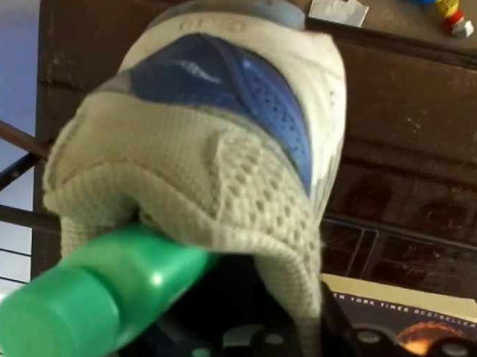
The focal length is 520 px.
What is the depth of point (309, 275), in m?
0.130
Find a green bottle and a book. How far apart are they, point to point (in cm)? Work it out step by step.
Green bottle: at (81, 310), depth ≈ 10.5 cm
Book: at (419, 317), depth ≈ 42.0 cm
Offset in the image plane ≈ 20.4 cm
Depth offset = 42.0 − 10.5 = 31.5 cm
Distance = √(offset in the image plane² + depth offset²) = √(20.4² + 31.5²) = 37.5 cm
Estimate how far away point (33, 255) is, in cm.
81.4
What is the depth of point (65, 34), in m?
0.673
